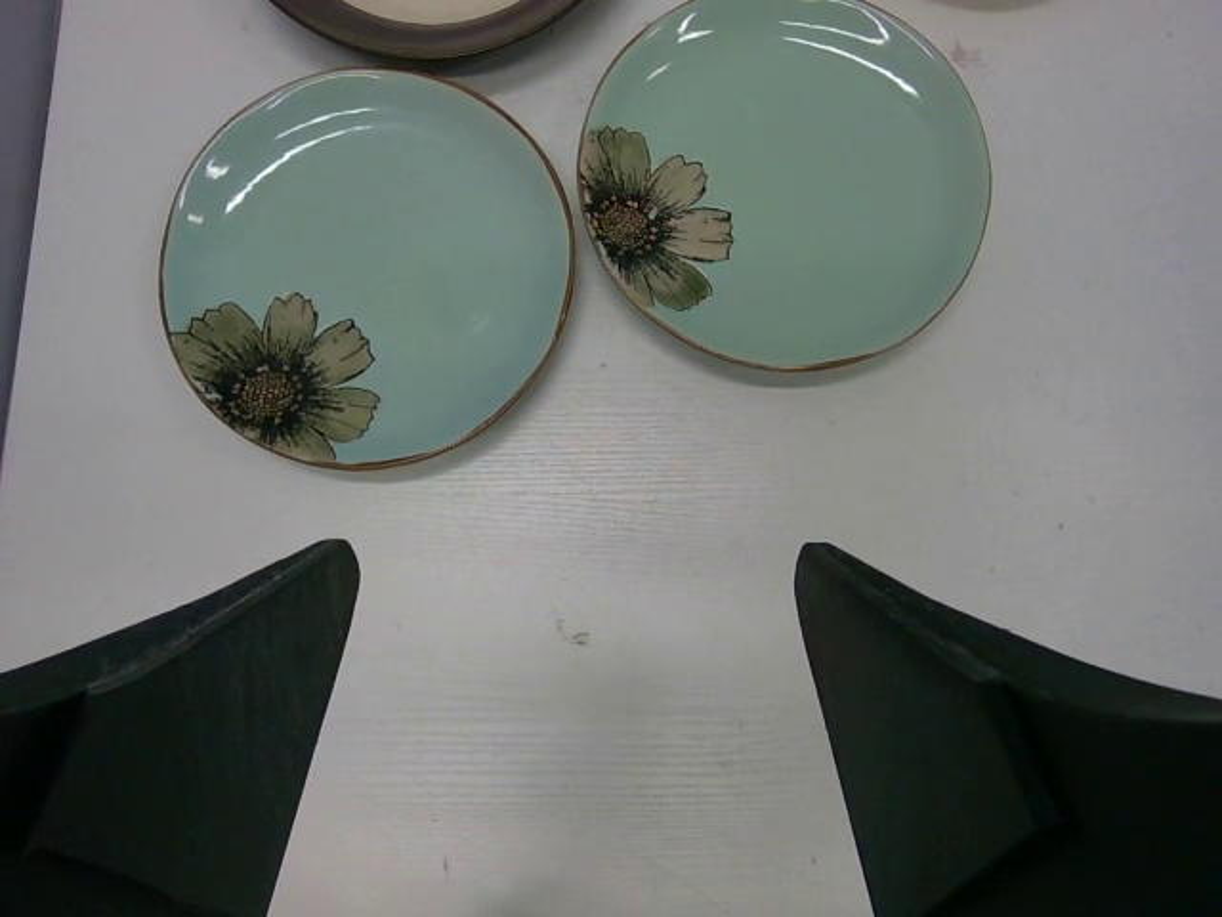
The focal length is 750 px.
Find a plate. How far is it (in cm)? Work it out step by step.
Pixel: (358, 306)
Opposite edges: (162, 255), (572, 284)
Size in pixels = √((572 - 162)² + (284 - 255)²) = 411 px
True size ≈ 19.6 cm
Distance = focal length · true size / size in pixels = 750 · 19.6 / 411 = 35.8 cm
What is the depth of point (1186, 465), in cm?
34.7
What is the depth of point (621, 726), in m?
0.34
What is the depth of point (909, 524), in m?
0.35
